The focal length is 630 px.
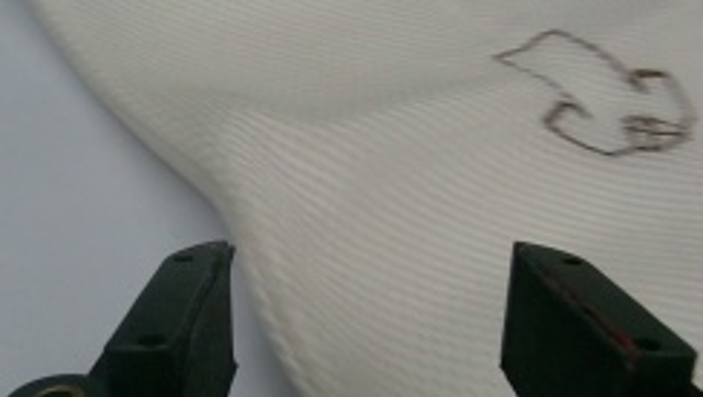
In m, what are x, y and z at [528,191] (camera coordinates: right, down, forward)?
(0.055, -0.002, 0.201)

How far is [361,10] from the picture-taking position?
10.40 inches

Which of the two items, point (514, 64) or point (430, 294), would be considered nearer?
point (430, 294)

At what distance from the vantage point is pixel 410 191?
0.643 ft

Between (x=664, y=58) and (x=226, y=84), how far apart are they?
6.51 inches

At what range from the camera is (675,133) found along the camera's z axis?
0.224 m

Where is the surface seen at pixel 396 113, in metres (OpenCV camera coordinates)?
(0.015, -0.028, 0.215)

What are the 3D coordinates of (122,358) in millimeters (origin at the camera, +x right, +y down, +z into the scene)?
(-26, 18, 69)

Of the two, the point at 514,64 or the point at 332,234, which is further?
the point at 514,64

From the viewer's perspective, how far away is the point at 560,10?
27.0 centimetres

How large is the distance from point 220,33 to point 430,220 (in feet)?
0.390

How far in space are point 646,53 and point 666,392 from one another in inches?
8.32

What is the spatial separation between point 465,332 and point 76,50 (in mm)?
175

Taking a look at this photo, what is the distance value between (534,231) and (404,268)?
0.043 meters

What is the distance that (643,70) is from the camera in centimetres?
24.5

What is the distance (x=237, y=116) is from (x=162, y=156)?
2.8cm

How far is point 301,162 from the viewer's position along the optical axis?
193 millimetres

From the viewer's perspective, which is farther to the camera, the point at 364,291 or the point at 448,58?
the point at 448,58

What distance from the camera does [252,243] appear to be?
0.172 m

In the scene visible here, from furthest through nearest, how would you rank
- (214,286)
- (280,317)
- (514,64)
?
1. (514,64)
2. (280,317)
3. (214,286)

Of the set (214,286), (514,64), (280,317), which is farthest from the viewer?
(514,64)

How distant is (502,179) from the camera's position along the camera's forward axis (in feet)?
0.669

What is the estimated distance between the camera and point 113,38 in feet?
0.787
